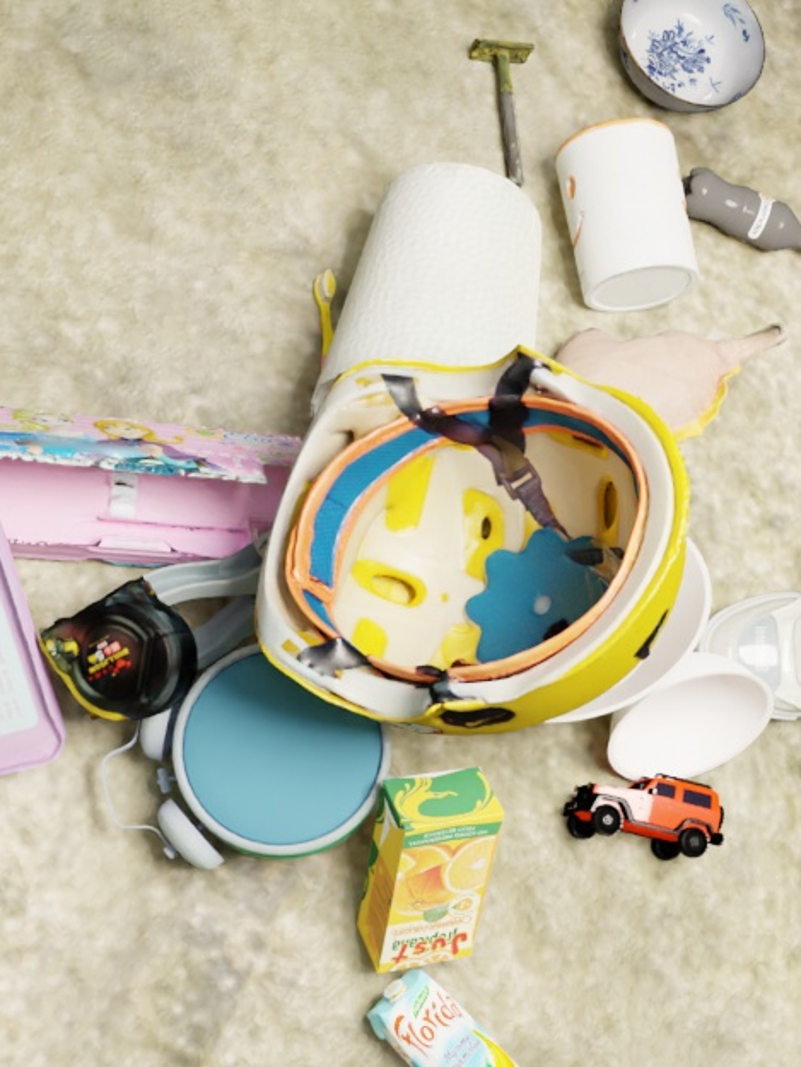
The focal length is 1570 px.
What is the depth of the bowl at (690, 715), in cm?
99.3
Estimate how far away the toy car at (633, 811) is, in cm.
98.4
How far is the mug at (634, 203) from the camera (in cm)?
106.5
